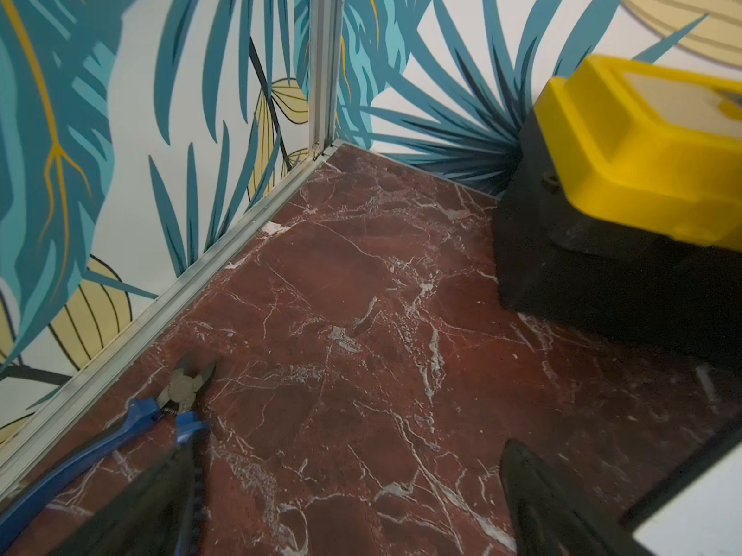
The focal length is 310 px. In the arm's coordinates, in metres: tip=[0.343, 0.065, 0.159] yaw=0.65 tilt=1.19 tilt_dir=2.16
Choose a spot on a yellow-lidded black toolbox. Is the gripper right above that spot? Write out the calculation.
Yellow-lidded black toolbox: at (644, 211)
Going straight down, the gripper lands at: (310, 514)
Error right in the picture: about 0.192 m
Error up in the picture: about 0.135 m
Picture right, in the arm's axes = (cos(yaw), sin(yaw)) = (cos(0.65), sin(0.65)) = (0.796, 0.605)
Picture up, in the arm's axes = (-sin(yaw), cos(yaw)) = (-0.605, 0.796)
Move = error right * picture right + error up * picture up = 0.192 * (0.796, 0.605) + 0.135 * (-0.605, 0.796) = (0.071, 0.224) m
Goal = tip + move = (0.343, 0.065) + (0.071, 0.224) = (0.414, 0.289) m
Length of the move = sqrt(0.071^2 + 0.224^2) = 0.235 m
Lined up (within 0.02 m)? 0.235 >= 0.02, so no
